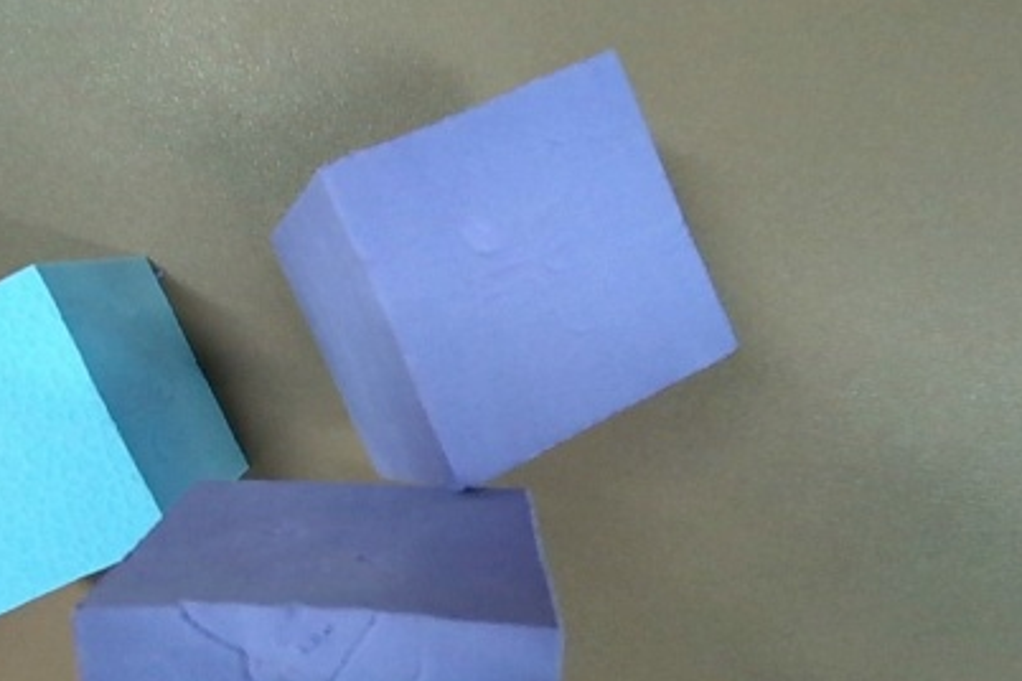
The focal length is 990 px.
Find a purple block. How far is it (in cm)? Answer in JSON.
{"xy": [497, 270], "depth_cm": 16.9}
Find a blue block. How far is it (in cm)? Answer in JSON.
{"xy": [21, 435], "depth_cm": 19.3}
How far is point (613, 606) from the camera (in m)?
0.25
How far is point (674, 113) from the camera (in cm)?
23.0
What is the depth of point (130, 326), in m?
0.22
